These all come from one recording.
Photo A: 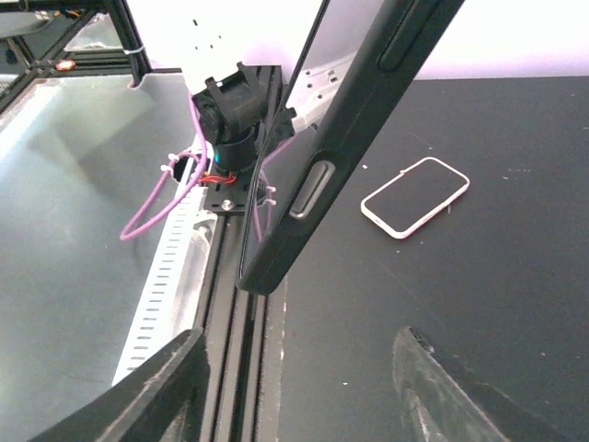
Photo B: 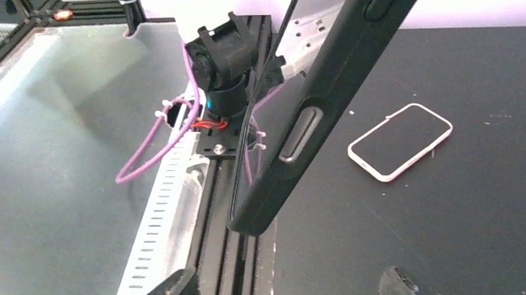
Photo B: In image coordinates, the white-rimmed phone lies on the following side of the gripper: right.
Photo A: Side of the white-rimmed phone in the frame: right.
